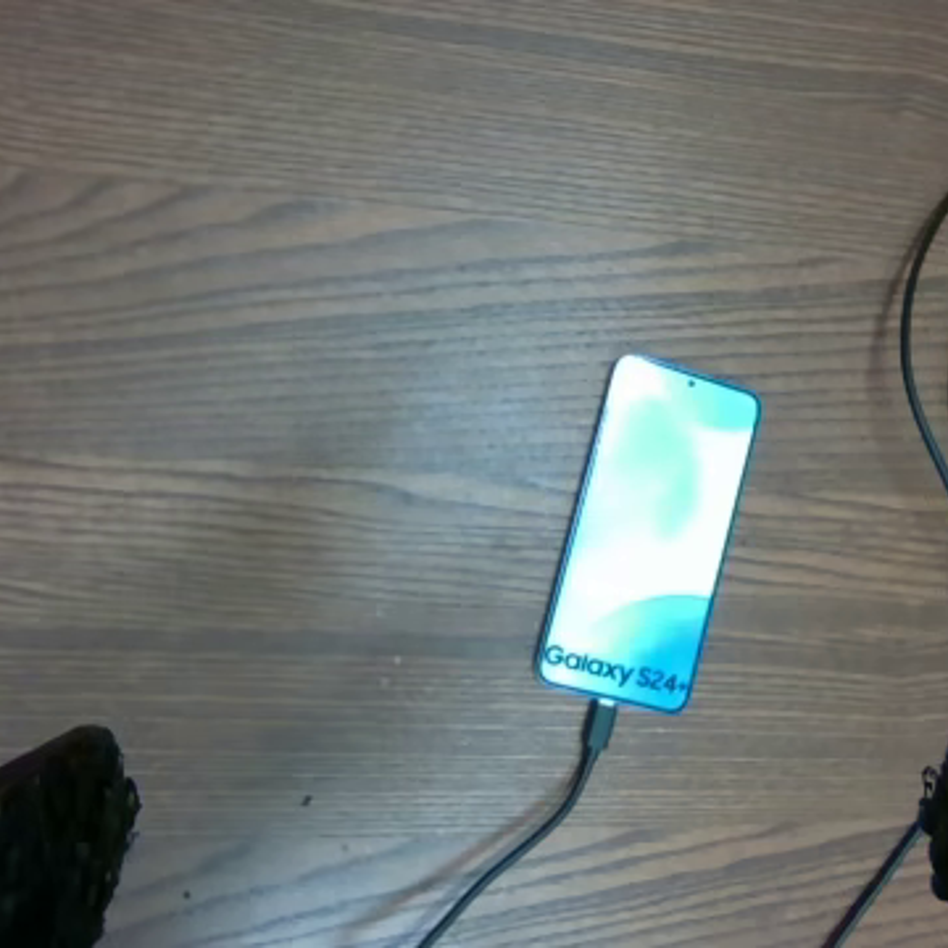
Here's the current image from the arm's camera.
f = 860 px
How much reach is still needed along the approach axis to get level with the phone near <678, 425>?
Roughly 30.4 cm.

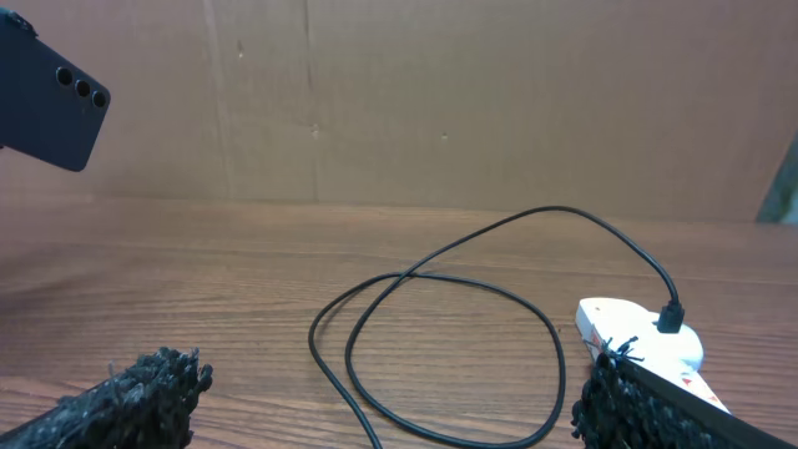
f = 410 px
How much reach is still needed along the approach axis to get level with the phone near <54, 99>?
Roughly 22.8 cm.

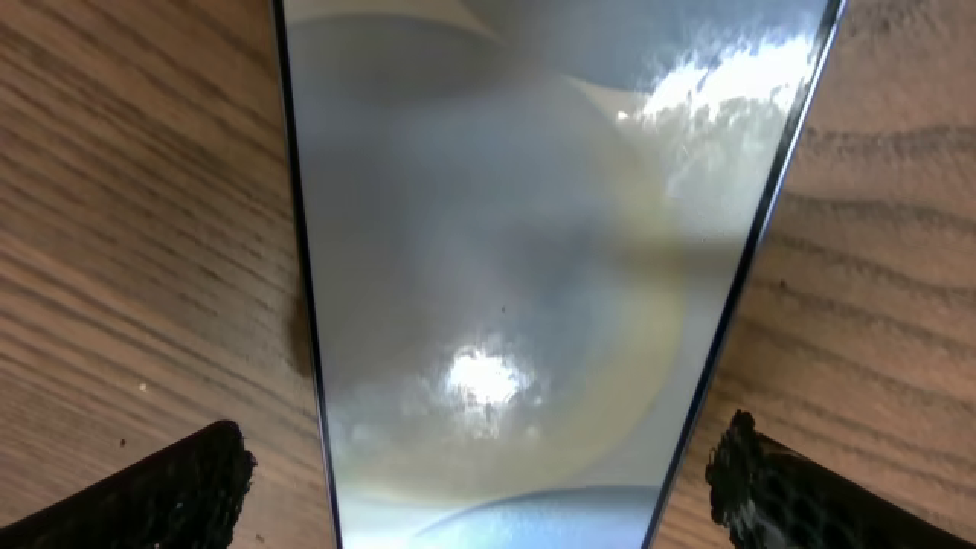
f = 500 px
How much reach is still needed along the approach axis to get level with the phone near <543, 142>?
Roughly 0.8 cm.

